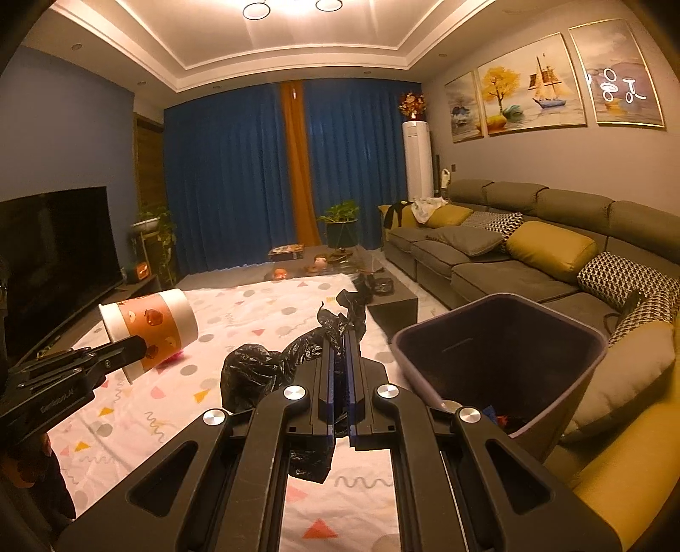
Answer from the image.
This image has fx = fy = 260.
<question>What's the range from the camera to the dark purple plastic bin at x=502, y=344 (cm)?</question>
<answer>37.8 centimetres</answer>
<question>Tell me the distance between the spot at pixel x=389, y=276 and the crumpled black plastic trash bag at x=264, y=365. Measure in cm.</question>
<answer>127.3 centimetres</answer>
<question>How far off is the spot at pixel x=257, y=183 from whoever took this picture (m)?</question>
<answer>3.054 metres</answer>
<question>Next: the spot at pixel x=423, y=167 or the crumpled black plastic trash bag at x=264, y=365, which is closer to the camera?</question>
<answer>The crumpled black plastic trash bag at x=264, y=365</answer>
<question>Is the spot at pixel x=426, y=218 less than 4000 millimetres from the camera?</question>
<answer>Yes</answer>
